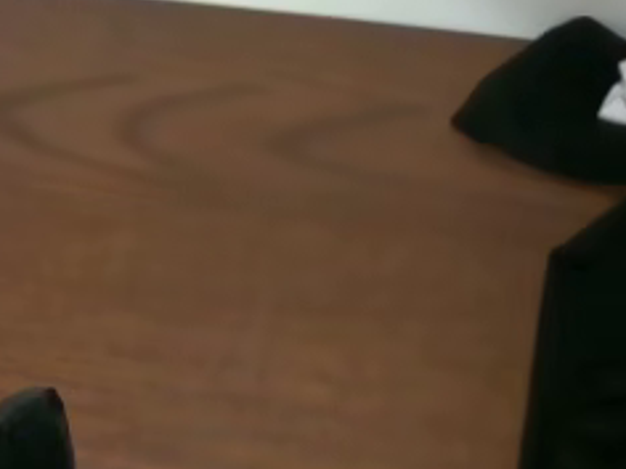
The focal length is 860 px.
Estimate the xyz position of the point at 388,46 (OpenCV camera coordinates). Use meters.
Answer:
(0.056, -0.138, 0.624)

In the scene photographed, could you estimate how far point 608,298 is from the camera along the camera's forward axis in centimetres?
51.3

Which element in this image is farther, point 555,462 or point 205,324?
point 205,324

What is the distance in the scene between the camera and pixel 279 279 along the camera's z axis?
0.571m

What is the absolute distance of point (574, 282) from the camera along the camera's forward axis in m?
0.529

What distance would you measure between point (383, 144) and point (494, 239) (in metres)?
0.103

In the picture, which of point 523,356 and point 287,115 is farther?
point 287,115

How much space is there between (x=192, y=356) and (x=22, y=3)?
0.303 m

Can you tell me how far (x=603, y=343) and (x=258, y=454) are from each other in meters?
0.213

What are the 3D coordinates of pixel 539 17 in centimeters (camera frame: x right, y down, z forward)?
(15.9, -15.3, 58.1)

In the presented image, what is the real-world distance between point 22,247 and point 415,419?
27.6cm

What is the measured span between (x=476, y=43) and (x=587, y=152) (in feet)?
0.400

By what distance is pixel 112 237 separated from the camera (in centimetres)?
59.8

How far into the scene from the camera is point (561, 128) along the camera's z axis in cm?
56.6

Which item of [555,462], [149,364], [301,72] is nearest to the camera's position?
[555,462]

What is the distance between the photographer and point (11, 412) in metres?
0.096

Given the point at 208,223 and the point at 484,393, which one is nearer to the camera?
the point at 484,393

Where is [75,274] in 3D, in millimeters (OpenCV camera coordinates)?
(-145, 23, 592)

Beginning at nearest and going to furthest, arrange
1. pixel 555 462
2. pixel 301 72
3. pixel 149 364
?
pixel 555 462
pixel 149 364
pixel 301 72

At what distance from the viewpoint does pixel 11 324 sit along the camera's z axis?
585mm

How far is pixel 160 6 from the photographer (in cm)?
66.0

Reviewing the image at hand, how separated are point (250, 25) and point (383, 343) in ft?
0.848

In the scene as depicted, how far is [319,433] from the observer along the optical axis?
1.751 feet
